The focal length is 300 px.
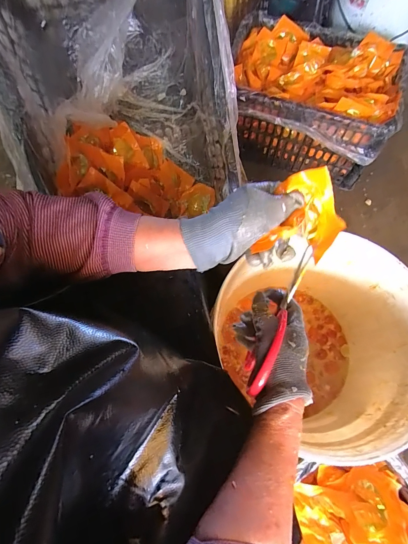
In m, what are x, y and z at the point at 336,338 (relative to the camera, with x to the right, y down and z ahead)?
(0.284, 0.142, 0.628)

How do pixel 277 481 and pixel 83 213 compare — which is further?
pixel 83 213

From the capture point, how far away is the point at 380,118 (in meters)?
0.710

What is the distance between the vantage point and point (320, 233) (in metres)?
0.336

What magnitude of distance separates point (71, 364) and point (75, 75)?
570 mm

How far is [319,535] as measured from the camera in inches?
18.24

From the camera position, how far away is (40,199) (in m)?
0.286

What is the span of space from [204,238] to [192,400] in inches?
6.05

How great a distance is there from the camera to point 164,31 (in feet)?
1.801

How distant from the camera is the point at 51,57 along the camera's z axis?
52.1 centimetres

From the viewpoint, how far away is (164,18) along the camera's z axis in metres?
0.536

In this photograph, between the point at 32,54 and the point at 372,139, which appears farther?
the point at 372,139

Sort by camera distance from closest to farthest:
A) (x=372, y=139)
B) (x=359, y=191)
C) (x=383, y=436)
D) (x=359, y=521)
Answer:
(x=383, y=436)
(x=359, y=521)
(x=372, y=139)
(x=359, y=191)

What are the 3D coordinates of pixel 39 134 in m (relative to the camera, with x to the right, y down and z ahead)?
(-0.254, -0.213, 0.460)

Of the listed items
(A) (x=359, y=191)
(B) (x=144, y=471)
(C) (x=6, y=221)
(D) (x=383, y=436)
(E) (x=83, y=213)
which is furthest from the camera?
(A) (x=359, y=191)

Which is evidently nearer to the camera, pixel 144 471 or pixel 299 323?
pixel 144 471

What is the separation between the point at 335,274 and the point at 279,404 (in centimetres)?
33.1

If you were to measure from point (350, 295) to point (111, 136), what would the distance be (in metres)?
0.555

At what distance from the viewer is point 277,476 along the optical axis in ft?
0.807

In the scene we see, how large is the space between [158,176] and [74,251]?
400 mm

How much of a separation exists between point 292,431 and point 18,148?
0.495m

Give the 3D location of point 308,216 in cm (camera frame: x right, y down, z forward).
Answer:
(11.9, -6.3, 33.3)

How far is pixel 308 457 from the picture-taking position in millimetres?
356
